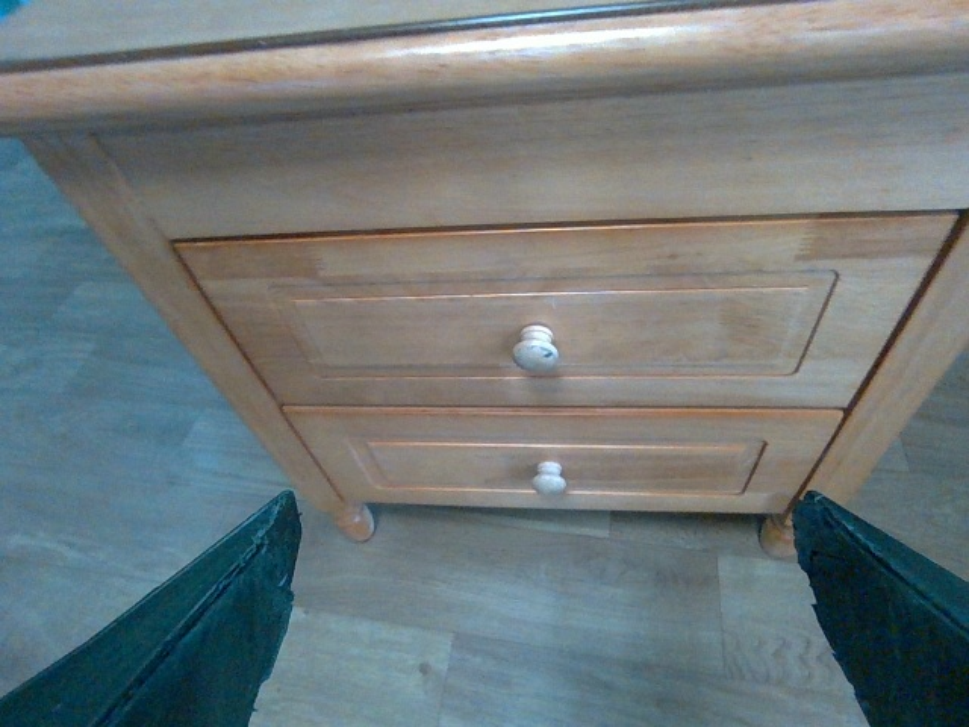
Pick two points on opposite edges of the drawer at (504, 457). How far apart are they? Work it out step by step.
Real size ≈ 36.6 cm
Edge pixels: (315, 456), (814, 461)
Size in the image = sqrt((814 - 315)^2 + (461 - 456)^2) = 499 px
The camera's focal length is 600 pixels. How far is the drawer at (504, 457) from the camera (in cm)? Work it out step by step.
Depth = focal length * real size / size in the image = 600 * 36.6 / 499 = 44.0 cm
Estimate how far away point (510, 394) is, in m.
0.38
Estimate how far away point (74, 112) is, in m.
0.24
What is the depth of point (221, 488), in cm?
69.6
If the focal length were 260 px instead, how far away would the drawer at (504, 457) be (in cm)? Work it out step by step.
Depth = focal length * real size / size in the image = 260 * 36.6 / 499 = 19.1 cm
